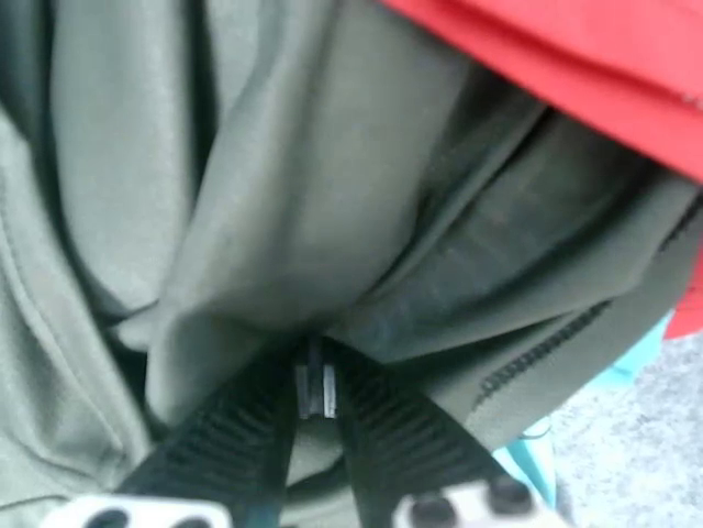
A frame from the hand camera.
Need the camera-distance difference: point (145, 424) minus point (9, 20). Give it in millimeters. Answer in a sentence.
My estimate is 40 millimeters.

Please determine how far apart point (397, 419) and the olive shirt at pixel (275, 219) are. Give it in millimeters. Tell me briefly.
Around 60 millimeters, point to point.

how far apart point (465, 182) and point (9, 20)
Give it in millimeters. Tell me briefly.
Just about 116 millimeters.

For this image, is the camera closer to point (419, 428) or not, when compared with point (471, 506)? Write 1 for yes and 0 for no.
0

What's the distance to point (397, 419) from the camera position, in millimeters? Answer in a sentence.
Its depth is about 128 millimeters.

